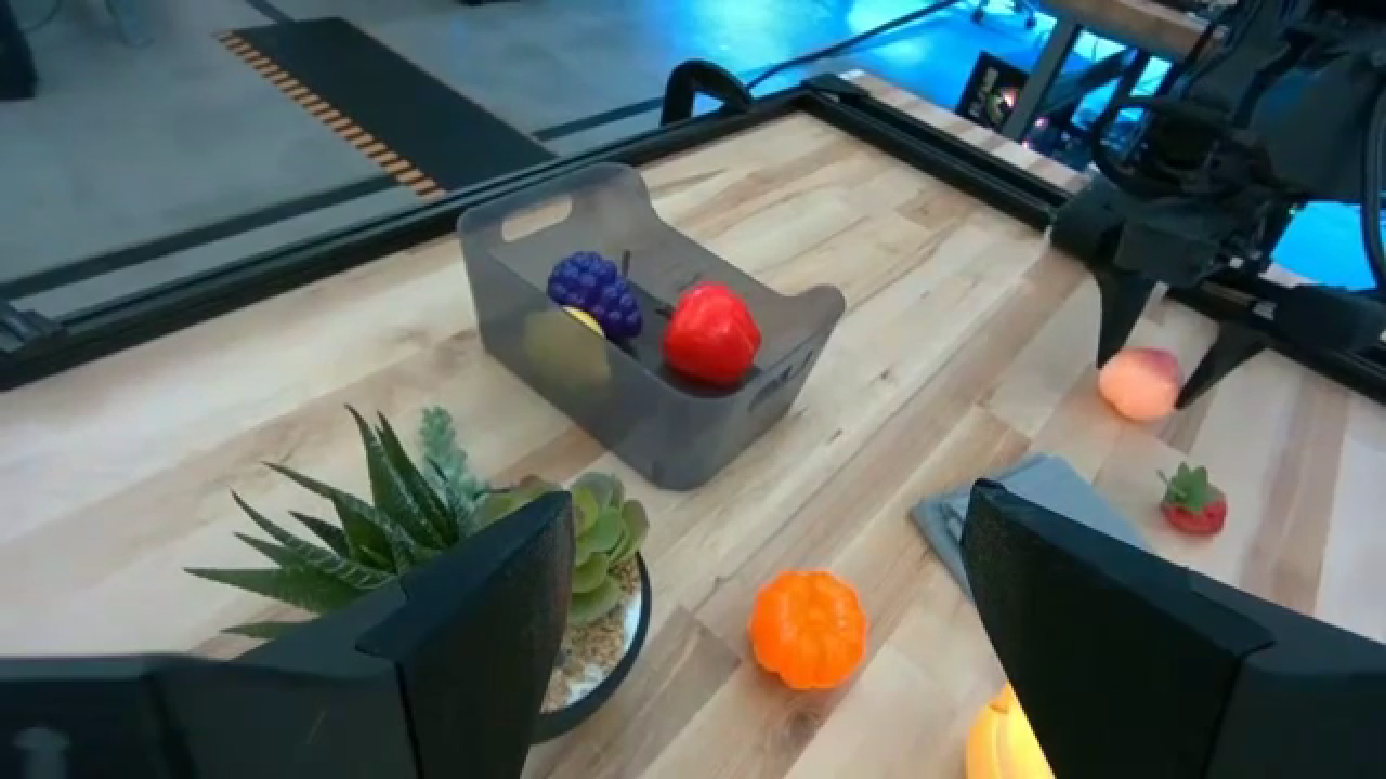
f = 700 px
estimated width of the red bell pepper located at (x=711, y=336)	0.055 m
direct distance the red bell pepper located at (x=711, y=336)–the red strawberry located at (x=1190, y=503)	0.302 m
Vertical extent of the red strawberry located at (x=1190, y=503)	0.033 m
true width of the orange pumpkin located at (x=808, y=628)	0.051 m
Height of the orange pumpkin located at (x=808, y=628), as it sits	0.040 m
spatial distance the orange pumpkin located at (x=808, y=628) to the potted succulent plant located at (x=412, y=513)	0.169 m
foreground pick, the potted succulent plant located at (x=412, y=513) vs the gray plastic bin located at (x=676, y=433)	The potted succulent plant
